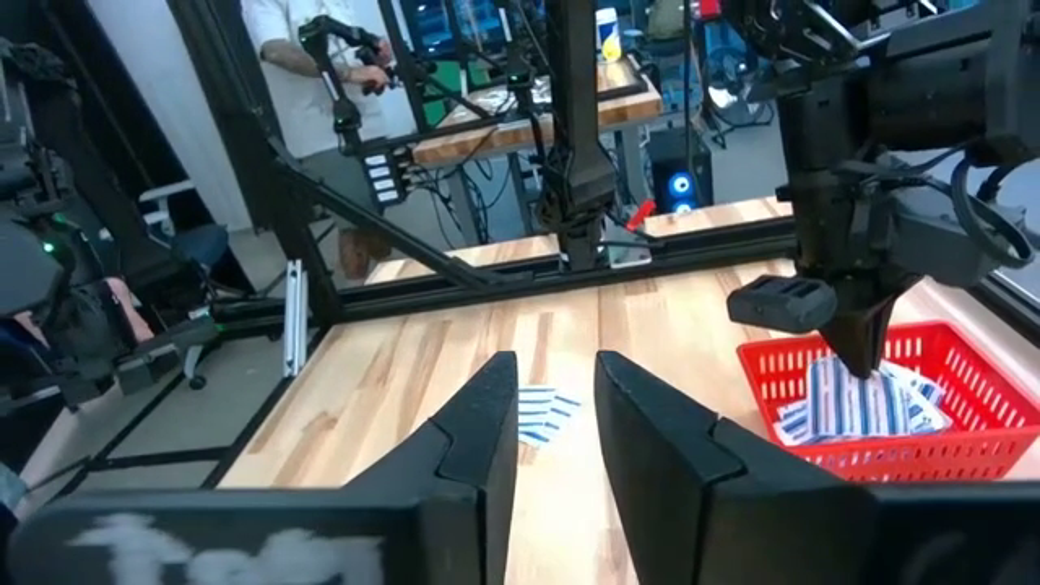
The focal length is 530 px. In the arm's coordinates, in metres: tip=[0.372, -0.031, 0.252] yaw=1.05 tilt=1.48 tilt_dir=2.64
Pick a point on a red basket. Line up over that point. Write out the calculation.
Red basket: pixel (972, 452)
Going straight down, the gripper lands: below the picture
Offset right in the picture ~ 0.215 m
Offset up in the picture ~ 0.152 m
Picture right, in the arm's axes = (cos(yaw), sin(yaw)) = (cos(1.05), sin(1.05)) = (0.498, 0.867)
Picture up, in the arm's axes = (-sin(yaw), cos(yaw)) = (-0.867, 0.498)
Move = offset right * picture right + offset up * picture up = 0.215 * (0.498, 0.867) + 0.152 * (-0.867, 0.498) = (-0.025, 0.262) m
Target = tip + move = (0.372, -0.031) + (-0.025, 0.262) = (0.347, 0.231) m
Length of the move = sqrt((-0.025)**2 + 0.262**2) = 0.263 m
Lined up before moving (within 0.02 m)? 0.263 >= 0.02, so no
